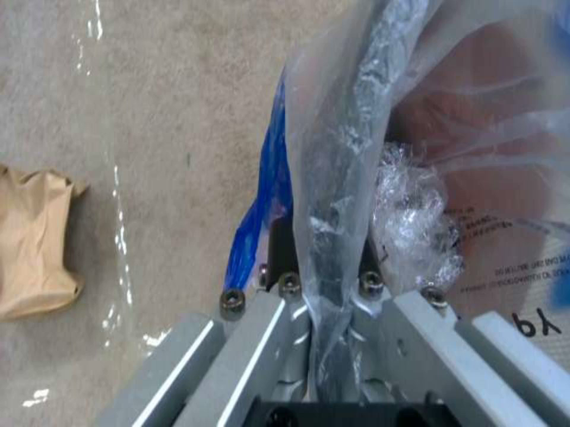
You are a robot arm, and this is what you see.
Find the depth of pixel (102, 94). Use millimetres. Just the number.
424
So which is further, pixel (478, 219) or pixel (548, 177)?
pixel (478, 219)
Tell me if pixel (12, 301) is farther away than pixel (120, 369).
No.
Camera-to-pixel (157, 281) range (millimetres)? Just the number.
424
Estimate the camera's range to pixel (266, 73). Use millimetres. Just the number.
469
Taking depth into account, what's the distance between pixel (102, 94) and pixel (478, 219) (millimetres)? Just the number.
482
